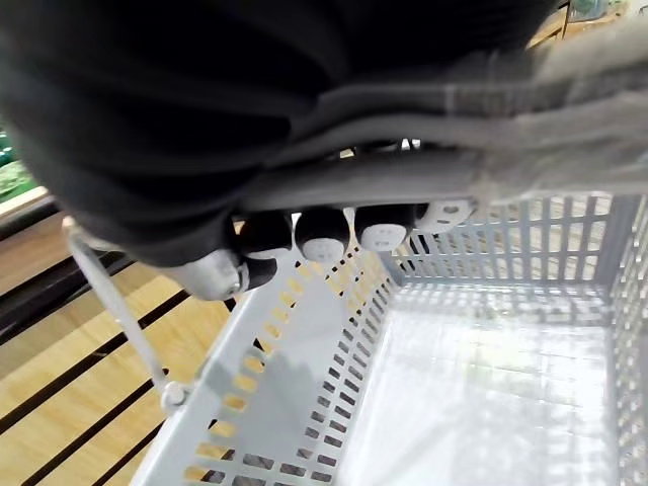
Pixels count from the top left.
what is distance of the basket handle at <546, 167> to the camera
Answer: Approximately 5.9 centimetres.
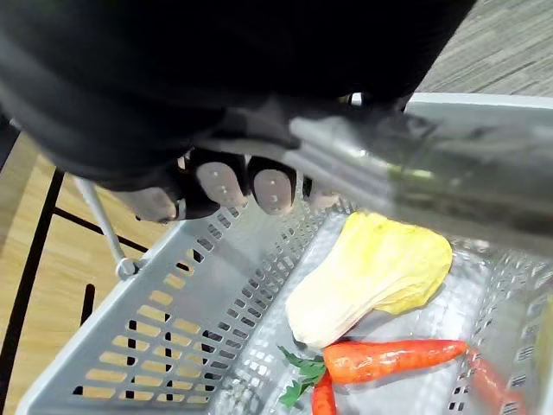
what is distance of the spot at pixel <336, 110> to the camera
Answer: Approximately 6.2 centimetres.
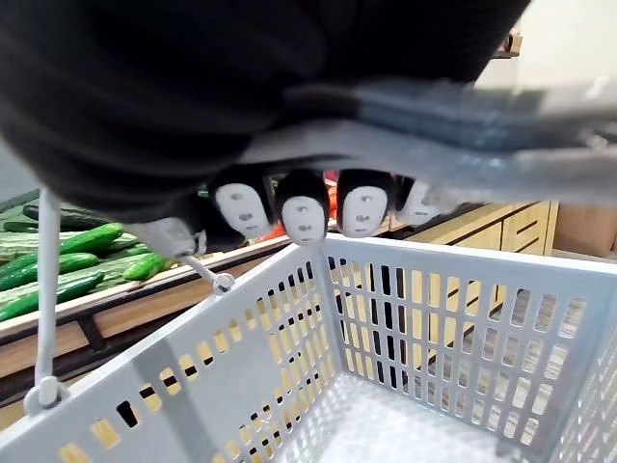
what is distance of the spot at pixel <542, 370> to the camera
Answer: Approximately 21.7 centimetres.
